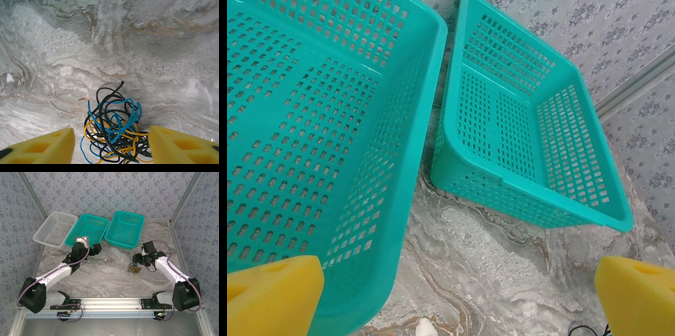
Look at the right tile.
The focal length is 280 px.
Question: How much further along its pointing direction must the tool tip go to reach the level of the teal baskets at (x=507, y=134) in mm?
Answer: 377 mm

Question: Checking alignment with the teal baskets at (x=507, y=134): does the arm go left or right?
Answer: right

